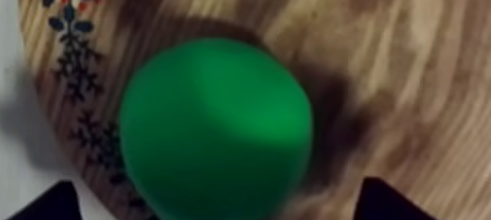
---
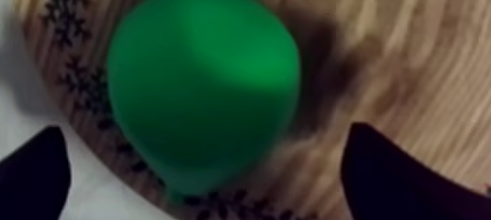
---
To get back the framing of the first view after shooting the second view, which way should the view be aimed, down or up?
up
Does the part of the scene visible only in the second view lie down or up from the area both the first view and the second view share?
down
